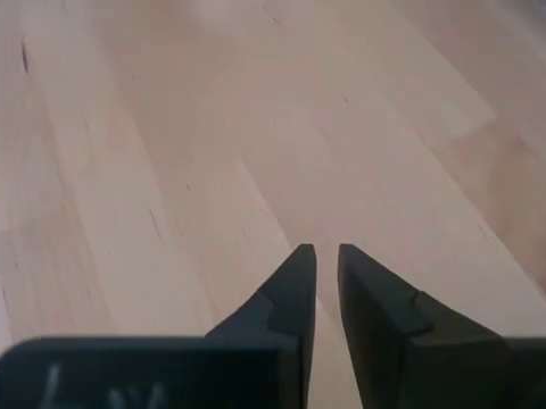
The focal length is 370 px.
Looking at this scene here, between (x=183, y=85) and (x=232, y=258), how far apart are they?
0.12m

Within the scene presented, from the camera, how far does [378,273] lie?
84mm

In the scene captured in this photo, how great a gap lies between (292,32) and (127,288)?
0.19 m

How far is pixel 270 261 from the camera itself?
190 millimetres

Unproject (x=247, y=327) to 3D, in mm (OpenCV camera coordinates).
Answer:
(-4, 20, 61)

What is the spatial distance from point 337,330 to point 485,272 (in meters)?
0.08

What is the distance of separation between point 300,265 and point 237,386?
55mm

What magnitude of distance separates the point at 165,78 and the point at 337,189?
0.14m

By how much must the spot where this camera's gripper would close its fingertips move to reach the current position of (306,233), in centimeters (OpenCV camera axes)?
(0.1, -0.4, 8.5)

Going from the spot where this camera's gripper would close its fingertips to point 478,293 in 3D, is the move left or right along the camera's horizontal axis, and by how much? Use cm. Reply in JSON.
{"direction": "right", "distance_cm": 8.1}

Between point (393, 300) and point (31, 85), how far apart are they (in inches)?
11.14

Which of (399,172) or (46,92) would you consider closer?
(399,172)

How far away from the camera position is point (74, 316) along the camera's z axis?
0.625ft

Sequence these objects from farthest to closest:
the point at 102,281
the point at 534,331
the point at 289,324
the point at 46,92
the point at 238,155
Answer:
the point at 46,92, the point at 238,155, the point at 102,281, the point at 534,331, the point at 289,324

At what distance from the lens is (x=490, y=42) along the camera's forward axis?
23.0 centimetres

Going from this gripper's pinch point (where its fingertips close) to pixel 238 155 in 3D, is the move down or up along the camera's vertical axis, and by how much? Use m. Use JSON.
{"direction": "up", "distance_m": 0.048}

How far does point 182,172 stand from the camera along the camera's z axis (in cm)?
21.7

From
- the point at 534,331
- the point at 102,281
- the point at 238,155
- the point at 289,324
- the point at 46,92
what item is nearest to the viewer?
the point at 289,324

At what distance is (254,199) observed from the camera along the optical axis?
8.07 inches

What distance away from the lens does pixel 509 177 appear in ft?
0.63

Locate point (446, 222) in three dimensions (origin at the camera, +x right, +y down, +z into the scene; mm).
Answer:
(90, 9, 187)

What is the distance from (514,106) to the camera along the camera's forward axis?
209 mm

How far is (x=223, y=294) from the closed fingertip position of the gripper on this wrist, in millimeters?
92

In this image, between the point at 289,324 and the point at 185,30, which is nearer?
the point at 289,324

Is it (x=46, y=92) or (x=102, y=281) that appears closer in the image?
(x=102, y=281)

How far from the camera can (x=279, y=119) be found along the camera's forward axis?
0.22 m

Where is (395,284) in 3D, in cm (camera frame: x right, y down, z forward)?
(2.6, 1.7, 7.7)
